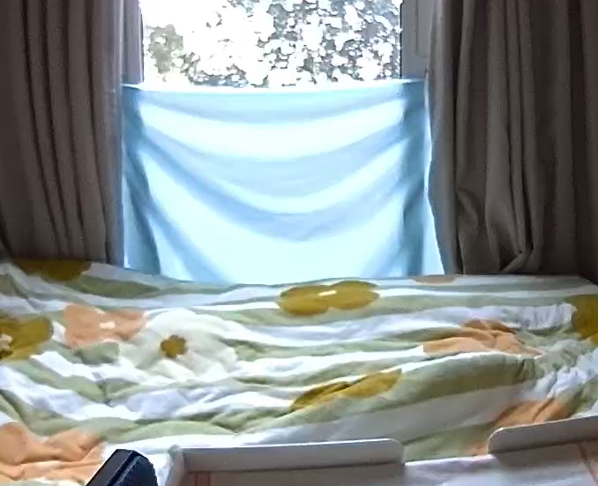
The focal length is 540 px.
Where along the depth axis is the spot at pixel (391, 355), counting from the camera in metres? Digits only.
1.17
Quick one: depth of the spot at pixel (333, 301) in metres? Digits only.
1.40
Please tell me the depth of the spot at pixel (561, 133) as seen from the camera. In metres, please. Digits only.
1.49
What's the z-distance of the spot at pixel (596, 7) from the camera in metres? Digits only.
1.35
